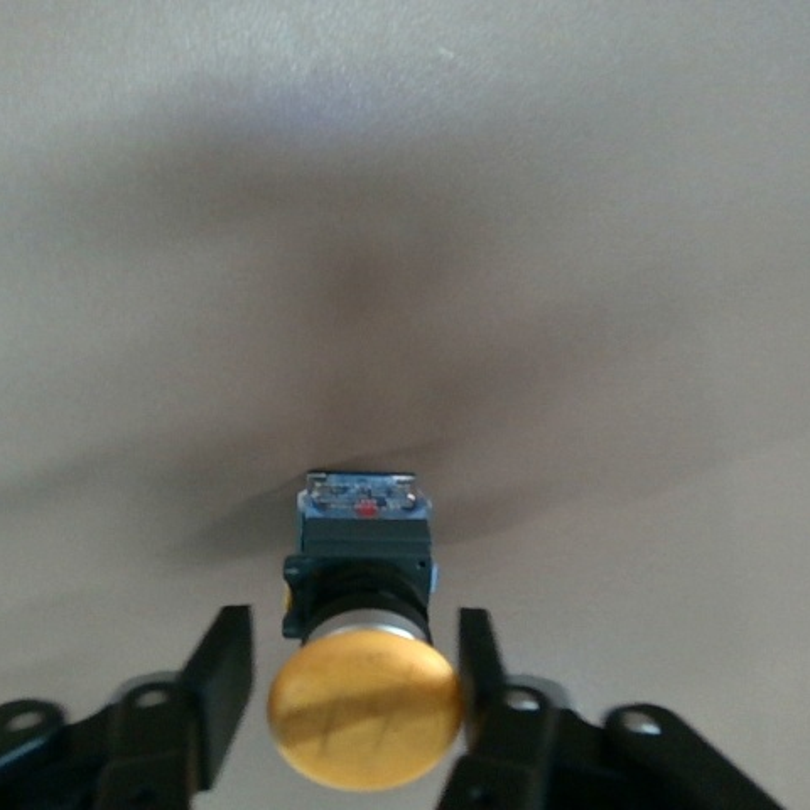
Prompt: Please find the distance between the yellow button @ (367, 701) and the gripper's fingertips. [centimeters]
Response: 4.2 cm

